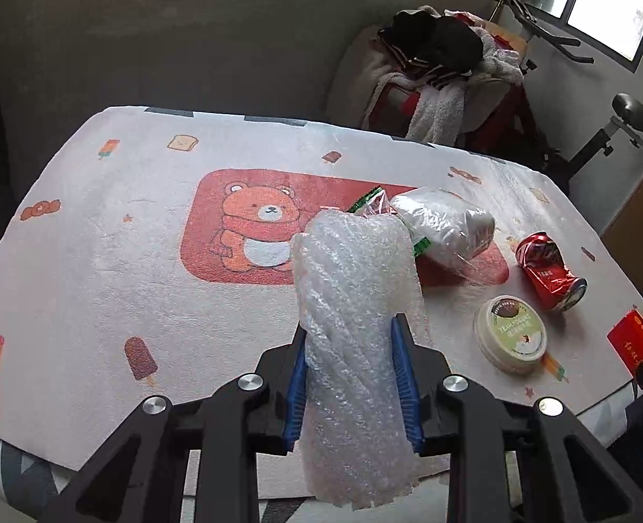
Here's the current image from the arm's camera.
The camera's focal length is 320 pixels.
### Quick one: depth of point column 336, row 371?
The camera is separated from point column 336, row 371 by 112 mm.

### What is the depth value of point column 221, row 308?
From the viewpoint of this photo, point column 221, row 308 is 260 mm away.

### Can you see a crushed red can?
Yes.

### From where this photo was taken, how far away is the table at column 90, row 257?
Relative to the camera, the table at column 90, row 257 sits at a depth of 256 mm.

